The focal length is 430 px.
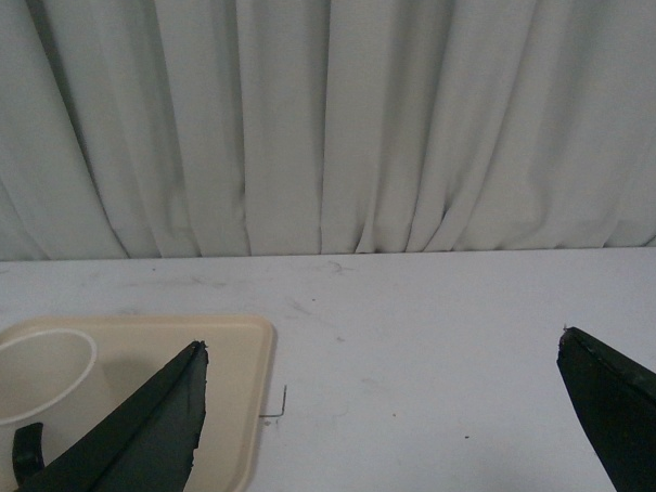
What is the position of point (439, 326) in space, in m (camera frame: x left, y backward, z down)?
(-0.130, -0.502, 0.094)

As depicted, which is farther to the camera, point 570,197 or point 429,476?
point 570,197

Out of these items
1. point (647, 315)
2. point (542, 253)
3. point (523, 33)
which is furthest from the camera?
point (542, 253)

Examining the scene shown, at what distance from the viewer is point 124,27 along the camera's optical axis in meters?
0.43

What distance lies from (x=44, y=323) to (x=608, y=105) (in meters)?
0.72

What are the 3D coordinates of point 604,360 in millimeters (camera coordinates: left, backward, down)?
(-54, -84, 23)

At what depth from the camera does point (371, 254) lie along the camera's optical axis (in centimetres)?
63.9

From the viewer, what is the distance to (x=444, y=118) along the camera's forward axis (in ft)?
1.64

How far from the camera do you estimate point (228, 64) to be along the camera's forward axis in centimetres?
46.5

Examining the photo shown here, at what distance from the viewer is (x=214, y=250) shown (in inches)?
24.53

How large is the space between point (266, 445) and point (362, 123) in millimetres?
348

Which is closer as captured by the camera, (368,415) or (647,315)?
(368,415)

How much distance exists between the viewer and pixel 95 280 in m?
0.59

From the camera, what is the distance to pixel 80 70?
1.561 feet

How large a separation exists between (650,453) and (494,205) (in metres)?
0.55

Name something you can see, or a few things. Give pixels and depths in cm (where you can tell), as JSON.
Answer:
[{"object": "plate", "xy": [233, 361], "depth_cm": 45.6}, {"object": "mug", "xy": [31, 377]}]

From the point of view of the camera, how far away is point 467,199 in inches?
22.40

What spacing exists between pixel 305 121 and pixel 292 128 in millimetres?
17
